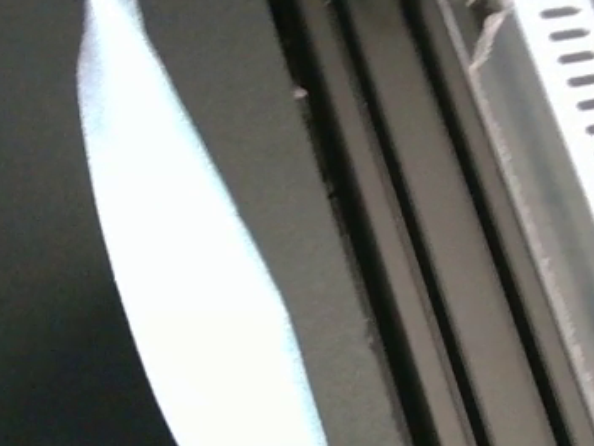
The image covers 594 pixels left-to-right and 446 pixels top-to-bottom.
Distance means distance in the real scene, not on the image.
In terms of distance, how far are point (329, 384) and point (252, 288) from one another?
137mm

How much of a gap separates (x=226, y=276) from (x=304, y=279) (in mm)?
142

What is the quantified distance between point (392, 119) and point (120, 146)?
0.180 meters

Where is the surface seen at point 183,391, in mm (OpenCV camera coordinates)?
(-17, 25, 110)

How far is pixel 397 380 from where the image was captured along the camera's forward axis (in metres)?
0.250

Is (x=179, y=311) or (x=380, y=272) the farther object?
(x=380, y=272)

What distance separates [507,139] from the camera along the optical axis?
0.923 feet

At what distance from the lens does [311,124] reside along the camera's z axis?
28.2cm

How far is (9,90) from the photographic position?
26.6cm

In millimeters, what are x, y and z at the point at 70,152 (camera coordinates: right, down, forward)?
(-76, -23, 261)

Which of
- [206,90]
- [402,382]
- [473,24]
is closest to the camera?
[402,382]

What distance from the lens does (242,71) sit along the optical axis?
28.0 centimetres

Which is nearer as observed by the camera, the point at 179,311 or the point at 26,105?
the point at 179,311

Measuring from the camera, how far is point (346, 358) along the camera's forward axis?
246mm

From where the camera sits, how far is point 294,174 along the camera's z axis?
268 mm

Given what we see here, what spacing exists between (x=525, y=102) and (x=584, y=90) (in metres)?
0.028

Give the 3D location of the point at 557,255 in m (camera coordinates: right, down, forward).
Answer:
(0.098, 0.012, 0.266)

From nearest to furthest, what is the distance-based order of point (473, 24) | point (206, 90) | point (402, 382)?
point (402, 382)
point (206, 90)
point (473, 24)

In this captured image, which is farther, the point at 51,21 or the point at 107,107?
the point at 51,21

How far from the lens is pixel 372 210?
10.48 inches

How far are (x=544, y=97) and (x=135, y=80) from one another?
215 mm

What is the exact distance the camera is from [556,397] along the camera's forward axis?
24.9cm
